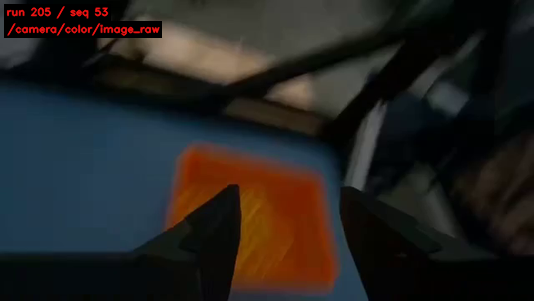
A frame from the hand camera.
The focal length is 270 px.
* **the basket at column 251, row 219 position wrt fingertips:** 1.1 inches to the left, 4.2 inches down, 5.7 inches forward
